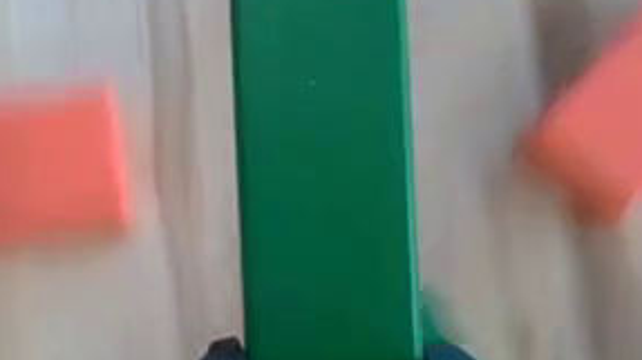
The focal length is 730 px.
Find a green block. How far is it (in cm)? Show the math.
Position in the image: (321, 23)
Endpoints: (243, 249), (415, 242)
Apparent span = √((415 - 243)² + (249 - 242)²) = 172 px
True span ≈ 2.5 cm
Distance from the camera = focal length · true span / apparent span = 730 · 2.5 / 172 = 10.6 cm
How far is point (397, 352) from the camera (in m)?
0.103
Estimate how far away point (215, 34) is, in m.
0.184
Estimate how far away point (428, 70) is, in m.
0.187
